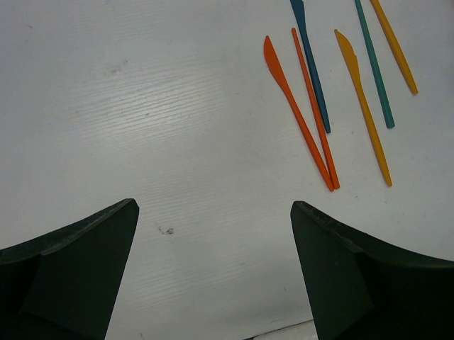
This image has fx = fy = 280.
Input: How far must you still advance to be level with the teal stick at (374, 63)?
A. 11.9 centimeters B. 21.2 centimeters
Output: B.
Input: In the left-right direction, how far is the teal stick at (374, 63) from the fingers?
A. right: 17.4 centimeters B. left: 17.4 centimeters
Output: A.
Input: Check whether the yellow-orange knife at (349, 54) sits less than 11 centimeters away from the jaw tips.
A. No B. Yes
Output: A.
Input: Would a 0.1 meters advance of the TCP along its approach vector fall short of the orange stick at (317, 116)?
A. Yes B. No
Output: A.
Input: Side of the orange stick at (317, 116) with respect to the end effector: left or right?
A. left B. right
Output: B.
